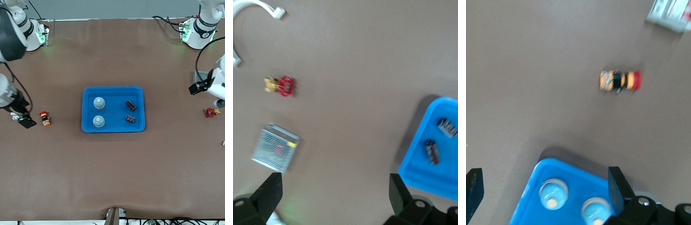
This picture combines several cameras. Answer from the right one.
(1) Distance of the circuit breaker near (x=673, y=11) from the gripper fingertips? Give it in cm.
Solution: 33.7 centimeters
